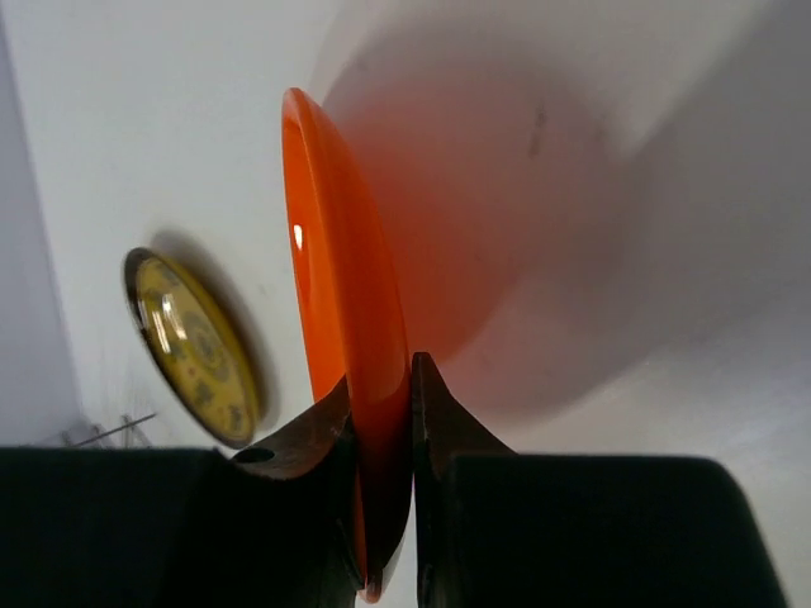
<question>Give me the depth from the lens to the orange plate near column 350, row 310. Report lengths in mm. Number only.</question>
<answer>101</answer>
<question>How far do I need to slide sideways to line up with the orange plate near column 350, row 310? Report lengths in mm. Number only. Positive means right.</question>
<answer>-7</answer>
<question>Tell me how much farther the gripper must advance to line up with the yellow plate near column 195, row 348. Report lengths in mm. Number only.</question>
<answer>121</answer>
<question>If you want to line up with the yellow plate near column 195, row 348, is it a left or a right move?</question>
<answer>left</answer>
